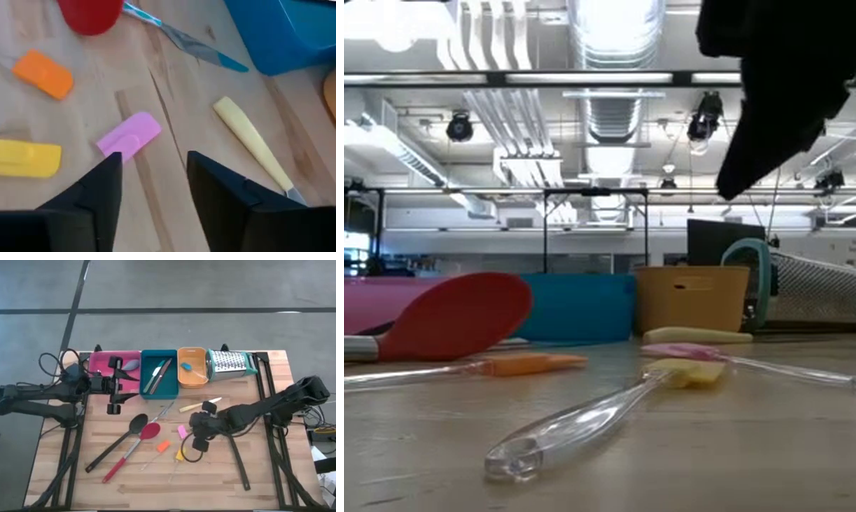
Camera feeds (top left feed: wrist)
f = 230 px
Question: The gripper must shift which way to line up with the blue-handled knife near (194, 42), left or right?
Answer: right

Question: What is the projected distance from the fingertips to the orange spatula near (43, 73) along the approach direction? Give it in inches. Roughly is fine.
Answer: 5 inches

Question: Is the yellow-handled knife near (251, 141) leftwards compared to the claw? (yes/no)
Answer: no

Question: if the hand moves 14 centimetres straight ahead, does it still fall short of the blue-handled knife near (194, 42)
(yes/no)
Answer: yes

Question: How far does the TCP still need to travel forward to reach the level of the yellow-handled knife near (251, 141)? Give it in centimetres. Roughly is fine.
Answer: 11 centimetres

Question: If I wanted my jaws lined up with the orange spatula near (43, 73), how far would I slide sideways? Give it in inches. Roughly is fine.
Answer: left 4 inches

